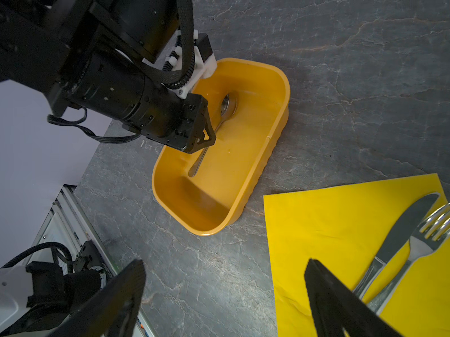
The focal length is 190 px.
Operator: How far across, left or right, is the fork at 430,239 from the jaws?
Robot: 22.0 cm to the right, more or less.
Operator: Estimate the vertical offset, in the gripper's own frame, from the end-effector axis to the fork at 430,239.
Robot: Move the gripper 7.1 cm down.
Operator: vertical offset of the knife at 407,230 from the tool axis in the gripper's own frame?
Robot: It's 7.1 cm down.
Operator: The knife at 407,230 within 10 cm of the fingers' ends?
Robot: No.
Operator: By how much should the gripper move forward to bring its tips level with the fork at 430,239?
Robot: It's 8.1 cm.
